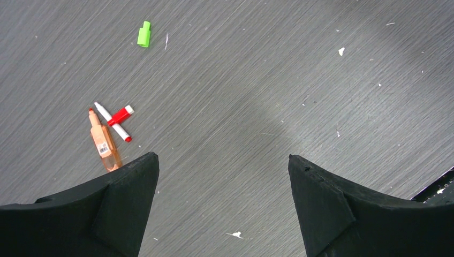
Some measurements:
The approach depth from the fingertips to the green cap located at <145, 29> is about 24.1 cm.
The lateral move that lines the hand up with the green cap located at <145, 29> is 11.4 cm to the left.
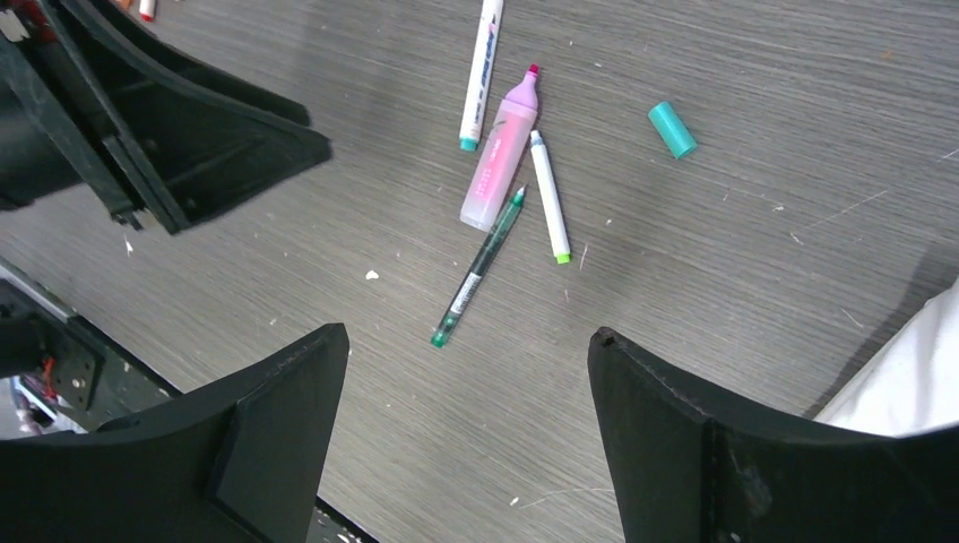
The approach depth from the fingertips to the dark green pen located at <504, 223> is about 14.1 cm.
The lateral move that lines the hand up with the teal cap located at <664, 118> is 10.6 cm to the right.
